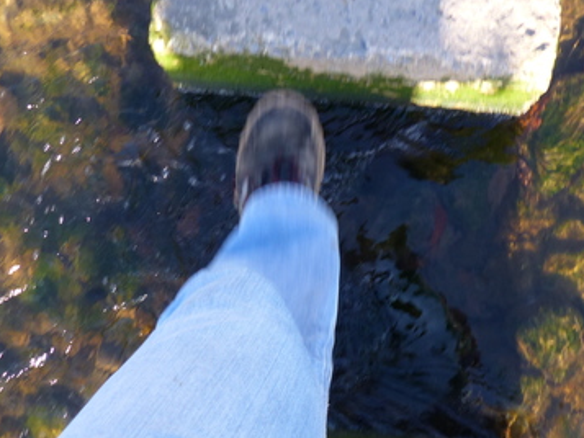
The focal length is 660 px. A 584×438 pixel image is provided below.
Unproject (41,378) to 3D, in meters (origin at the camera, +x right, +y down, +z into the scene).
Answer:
(-0.78, 0.50, 2.08)

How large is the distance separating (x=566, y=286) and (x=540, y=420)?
0.43 metres

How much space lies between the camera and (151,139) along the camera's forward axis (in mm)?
2111

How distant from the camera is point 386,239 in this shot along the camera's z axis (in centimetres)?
205

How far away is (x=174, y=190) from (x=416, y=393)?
98cm

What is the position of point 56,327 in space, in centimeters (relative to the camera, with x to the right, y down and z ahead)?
(-73, 34, 209)

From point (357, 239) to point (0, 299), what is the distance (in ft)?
3.71

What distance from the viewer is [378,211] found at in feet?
6.79

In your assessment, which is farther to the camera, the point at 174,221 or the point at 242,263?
the point at 174,221

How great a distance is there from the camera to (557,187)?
81.0 inches

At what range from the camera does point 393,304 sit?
6.64ft

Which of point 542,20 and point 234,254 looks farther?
point 542,20

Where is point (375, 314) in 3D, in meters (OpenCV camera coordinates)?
(0.26, 0.30, 2.02)

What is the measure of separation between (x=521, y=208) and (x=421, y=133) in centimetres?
40

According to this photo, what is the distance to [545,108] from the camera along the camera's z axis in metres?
2.07

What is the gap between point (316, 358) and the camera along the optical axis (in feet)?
4.63

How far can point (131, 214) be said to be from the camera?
209cm

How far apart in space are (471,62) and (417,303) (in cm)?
72

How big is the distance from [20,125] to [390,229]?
3.93ft

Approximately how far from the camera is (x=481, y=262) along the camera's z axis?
6.72ft
